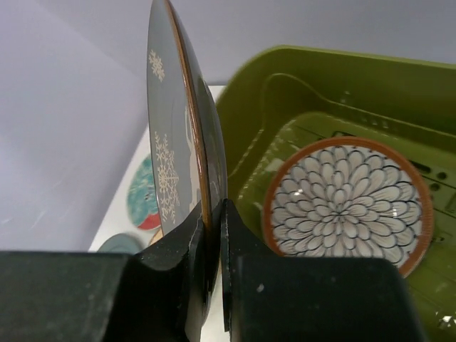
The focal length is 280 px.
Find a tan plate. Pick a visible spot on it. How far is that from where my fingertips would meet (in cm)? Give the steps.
Where the fingertips would meet: at (216, 206), depth: about 14.9 cm
Tan plate: at (347, 197), depth: about 36.4 cm
Ahead = object depth - fingertip depth = 36.4 - 14.9 = 21.5 cm
Right of the fingertips: about 16.2 cm
Down from the fingertips: about 1.3 cm
Total distance = sqrt(ahead^2 + right^2 + down^2) = sqrt(21.5^2 + 16.2^2 + 1.3^2) = 27.0 cm
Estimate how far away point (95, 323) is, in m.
0.034
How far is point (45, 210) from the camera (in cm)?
72.6
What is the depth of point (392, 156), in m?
0.328
